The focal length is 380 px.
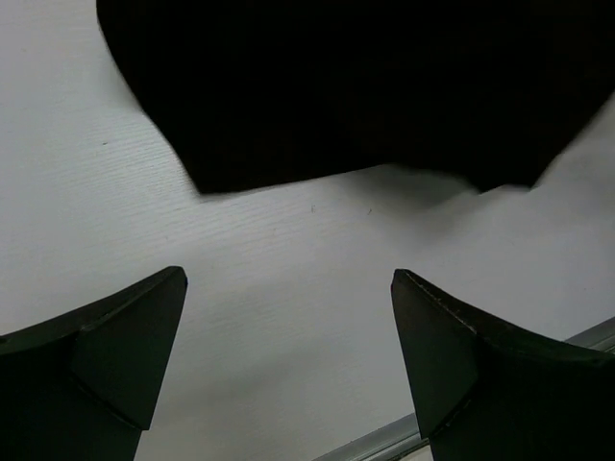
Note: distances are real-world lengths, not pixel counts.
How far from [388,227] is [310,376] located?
0.147 metres

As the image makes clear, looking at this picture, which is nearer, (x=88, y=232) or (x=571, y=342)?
(x=88, y=232)

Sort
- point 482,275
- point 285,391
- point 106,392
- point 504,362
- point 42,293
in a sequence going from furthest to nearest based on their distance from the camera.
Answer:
1. point 482,275
2. point 285,391
3. point 42,293
4. point 106,392
5. point 504,362

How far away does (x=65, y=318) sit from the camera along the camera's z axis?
0.093 metres

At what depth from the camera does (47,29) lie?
0.914ft

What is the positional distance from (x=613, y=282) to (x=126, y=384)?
0.495 m

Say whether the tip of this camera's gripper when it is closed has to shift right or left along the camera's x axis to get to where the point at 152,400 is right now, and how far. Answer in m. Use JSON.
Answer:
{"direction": "left", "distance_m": 0.042}

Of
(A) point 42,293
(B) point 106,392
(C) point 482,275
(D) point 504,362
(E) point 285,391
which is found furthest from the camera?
(C) point 482,275

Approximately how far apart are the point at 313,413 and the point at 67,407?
0.881ft

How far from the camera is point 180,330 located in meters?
0.290

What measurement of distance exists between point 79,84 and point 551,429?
13.24 inches

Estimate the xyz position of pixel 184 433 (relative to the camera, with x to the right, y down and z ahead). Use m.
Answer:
(-0.089, 0.153, 0.286)

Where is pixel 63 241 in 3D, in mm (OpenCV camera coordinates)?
(-172, 5, 273)

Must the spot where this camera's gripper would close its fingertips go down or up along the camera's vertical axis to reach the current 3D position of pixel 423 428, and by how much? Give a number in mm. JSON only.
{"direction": "down", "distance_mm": 41}

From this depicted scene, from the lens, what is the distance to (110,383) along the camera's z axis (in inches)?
3.67

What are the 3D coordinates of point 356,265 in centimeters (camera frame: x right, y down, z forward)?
(4.9, 2.7, 33.1)

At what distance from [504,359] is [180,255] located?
0.262m

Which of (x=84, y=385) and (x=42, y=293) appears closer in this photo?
(x=84, y=385)

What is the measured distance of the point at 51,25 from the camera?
279 millimetres

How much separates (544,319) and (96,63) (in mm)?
469

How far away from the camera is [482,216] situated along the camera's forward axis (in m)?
0.367

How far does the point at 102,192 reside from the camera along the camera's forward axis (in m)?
0.281

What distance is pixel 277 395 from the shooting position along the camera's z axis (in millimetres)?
306

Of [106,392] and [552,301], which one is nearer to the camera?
[106,392]

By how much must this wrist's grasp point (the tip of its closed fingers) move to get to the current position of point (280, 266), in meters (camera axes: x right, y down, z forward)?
(-0.011, 0.010, 0.164)

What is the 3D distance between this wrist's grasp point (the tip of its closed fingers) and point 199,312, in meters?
0.169

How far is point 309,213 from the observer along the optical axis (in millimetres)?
323
